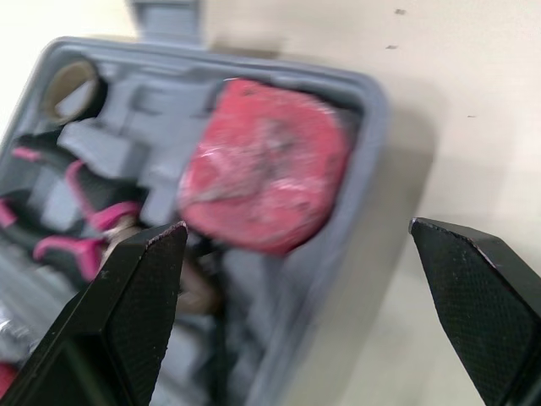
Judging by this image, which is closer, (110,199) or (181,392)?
(181,392)

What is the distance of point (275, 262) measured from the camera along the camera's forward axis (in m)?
0.11

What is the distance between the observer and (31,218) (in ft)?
0.55

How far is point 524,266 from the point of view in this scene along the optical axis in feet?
0.21

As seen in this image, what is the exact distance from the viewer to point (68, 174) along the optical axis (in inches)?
5.93

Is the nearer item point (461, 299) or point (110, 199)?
point (461, 299)

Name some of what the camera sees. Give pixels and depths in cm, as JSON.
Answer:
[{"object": "tape roll", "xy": [69, 85], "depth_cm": 17.9}, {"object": "red tape measure", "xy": [261, 165], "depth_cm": 11.0}]

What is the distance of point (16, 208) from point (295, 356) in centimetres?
16.6

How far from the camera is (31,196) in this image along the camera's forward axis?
0.17 m

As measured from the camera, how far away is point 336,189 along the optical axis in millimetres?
103

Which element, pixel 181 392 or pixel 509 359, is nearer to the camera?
pixel 509 359

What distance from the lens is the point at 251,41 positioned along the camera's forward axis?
5.66 inches

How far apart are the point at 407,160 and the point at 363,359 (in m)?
0.06

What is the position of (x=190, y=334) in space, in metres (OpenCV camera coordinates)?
(-0.027, 0.046, 0.119)

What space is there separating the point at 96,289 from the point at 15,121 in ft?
0.59

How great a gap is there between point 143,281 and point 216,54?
0.10 metres

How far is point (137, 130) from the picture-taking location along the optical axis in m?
0.15

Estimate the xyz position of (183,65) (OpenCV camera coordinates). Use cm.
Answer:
(-3.6, -6.2, 14.5)
